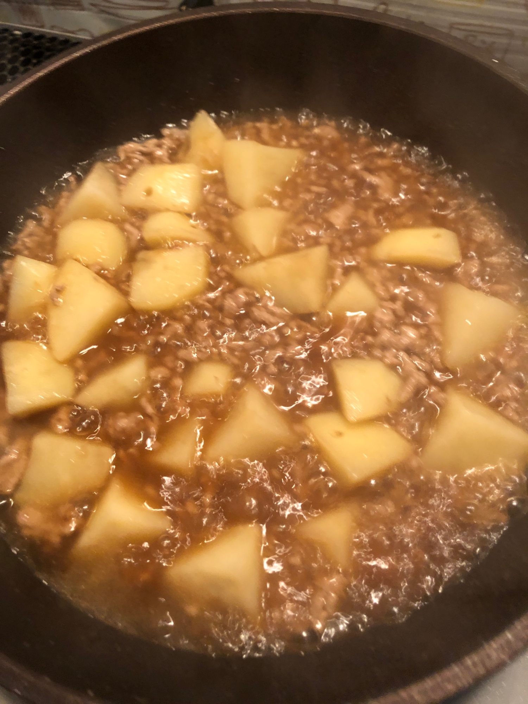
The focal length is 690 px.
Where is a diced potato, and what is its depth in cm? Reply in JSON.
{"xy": [356, 447], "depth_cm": 28.1}
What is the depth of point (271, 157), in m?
0.369
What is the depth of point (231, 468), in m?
0.285
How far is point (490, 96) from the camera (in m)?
0.342
